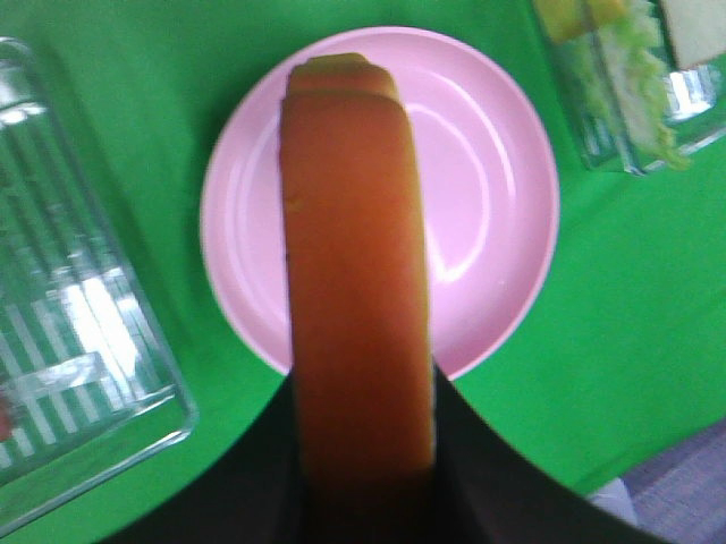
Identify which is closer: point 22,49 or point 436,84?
point 22,49

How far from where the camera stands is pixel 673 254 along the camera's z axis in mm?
413

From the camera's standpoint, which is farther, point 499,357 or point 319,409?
point 499,357

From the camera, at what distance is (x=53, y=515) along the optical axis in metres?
0.294

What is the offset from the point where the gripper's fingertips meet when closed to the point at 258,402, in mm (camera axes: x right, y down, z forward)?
(-59, 58, 204)

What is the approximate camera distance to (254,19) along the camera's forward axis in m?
0.314

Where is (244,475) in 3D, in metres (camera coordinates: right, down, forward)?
(-0.015, 0.030, 0.074)

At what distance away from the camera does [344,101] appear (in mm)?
71

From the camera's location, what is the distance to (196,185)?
0.309 meters

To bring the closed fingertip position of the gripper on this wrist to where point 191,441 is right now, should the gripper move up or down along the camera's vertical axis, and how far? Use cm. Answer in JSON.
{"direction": "down", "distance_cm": 7.7}

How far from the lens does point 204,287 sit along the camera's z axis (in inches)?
12.31

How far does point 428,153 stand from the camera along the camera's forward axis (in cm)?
34.1

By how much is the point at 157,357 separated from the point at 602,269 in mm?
297

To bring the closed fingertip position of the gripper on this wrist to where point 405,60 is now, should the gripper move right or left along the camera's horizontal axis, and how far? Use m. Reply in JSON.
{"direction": "right", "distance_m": 0.026}

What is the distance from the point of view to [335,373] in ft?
0.226

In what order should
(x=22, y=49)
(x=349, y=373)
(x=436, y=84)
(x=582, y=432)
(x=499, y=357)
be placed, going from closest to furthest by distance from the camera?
(x=349, y=373), (x=22, y=49), (x=436, y=84), (x=499, y=357), (x=582, y=432)

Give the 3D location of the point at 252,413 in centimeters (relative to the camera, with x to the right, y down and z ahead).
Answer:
(-6.3, 9.6, 32.5)

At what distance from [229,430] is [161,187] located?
142mm

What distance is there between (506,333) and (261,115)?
19.2 centimetres

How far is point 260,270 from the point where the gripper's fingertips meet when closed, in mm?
201

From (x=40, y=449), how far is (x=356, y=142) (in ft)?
0.985

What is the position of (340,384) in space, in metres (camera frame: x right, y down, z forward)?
(-0.002, 0.017, 0.069)

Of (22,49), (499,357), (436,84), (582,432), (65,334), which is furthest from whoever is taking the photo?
(582,432)

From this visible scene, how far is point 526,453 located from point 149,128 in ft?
1.039

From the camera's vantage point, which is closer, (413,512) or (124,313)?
(413,512)

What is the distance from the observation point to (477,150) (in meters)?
0.344

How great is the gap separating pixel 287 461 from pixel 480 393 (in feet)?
1.030
